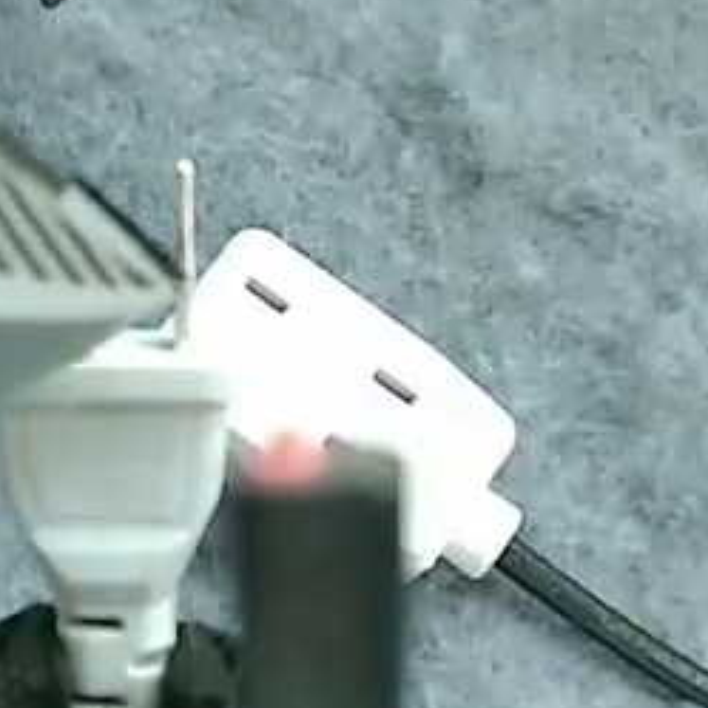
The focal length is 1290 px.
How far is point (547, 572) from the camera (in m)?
0.194
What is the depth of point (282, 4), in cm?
24.3
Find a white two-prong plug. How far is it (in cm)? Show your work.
Pixel: (115, 439)
Edge pixels: (1, 467), (223, 467)
Span in the image = 223 - 1 = 222 px
Physical span ≈ 2.0 cm
Depth = focal length * physical span / span in the image = 1290 * 2.0 / 222 = 11.6 cm
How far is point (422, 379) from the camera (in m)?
0.186
